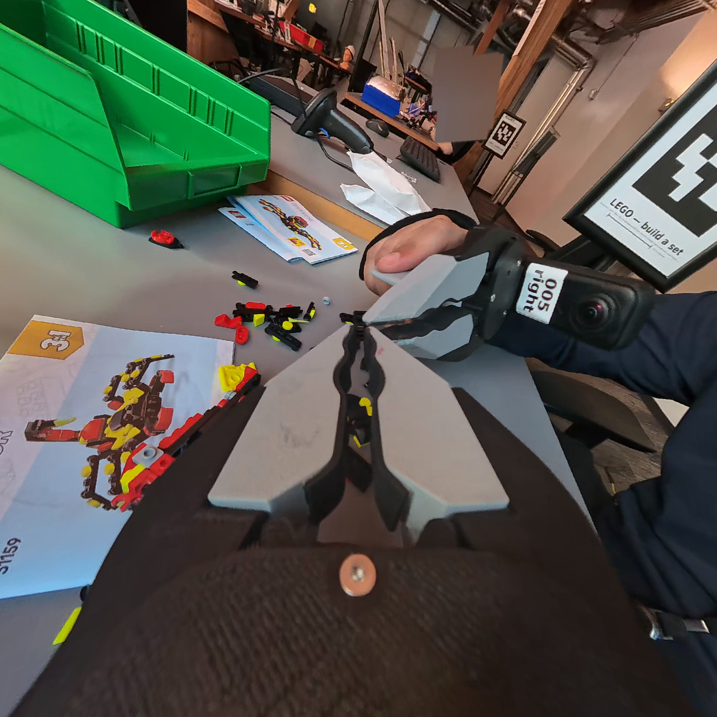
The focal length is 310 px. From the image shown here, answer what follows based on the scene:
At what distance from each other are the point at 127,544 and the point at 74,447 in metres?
0.119

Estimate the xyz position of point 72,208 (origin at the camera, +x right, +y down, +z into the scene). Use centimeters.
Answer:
(-22.9, -12.1, 25.1)

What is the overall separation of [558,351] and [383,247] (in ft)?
0.935

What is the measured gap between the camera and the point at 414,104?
2.344m

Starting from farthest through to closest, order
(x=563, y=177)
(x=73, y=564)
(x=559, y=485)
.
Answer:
(x=563, y=177) > (x=73, y=564) > (x=559, y=485)

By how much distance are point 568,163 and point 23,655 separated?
5797 mm

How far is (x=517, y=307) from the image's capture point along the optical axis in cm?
25.1

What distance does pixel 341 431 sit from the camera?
0.080 meters

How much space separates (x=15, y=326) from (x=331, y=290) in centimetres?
22.6

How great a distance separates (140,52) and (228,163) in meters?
0.189

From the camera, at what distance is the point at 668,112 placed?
46.8 cm

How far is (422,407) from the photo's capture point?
0.088 m

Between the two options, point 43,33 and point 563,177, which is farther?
point 563,177

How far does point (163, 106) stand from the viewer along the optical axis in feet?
1.205

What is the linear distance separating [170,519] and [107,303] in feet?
0.656

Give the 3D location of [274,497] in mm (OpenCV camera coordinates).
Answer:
(-17, 29, 65)

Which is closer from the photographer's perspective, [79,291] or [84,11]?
[79,291]

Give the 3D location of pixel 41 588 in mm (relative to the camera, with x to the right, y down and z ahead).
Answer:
(-108, 78, 107)

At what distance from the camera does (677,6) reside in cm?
328.4

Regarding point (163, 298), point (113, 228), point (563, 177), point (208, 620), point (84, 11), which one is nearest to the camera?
point (208, 620)

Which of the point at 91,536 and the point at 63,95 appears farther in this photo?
the point at 63,95

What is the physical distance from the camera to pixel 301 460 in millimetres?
73

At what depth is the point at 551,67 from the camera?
192.49 inches
